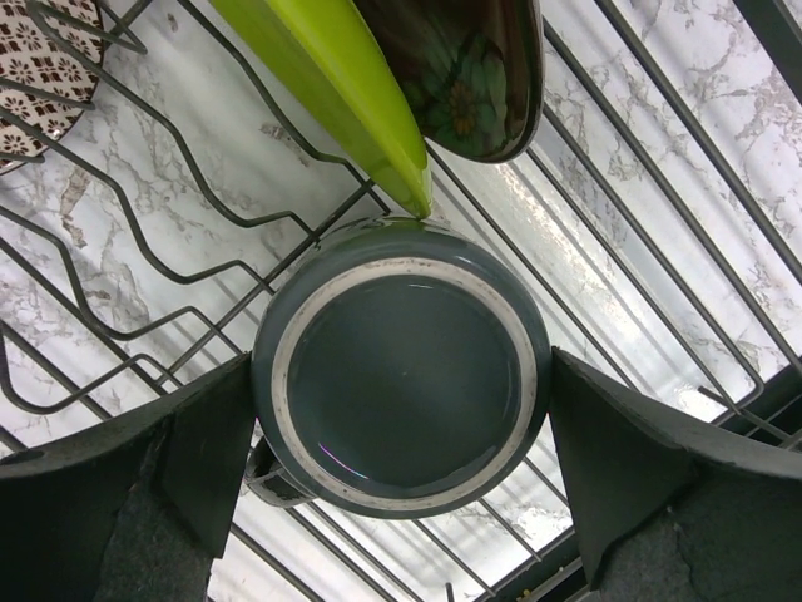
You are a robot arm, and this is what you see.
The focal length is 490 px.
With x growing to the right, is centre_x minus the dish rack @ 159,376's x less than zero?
no
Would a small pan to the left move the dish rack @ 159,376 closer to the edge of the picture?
no
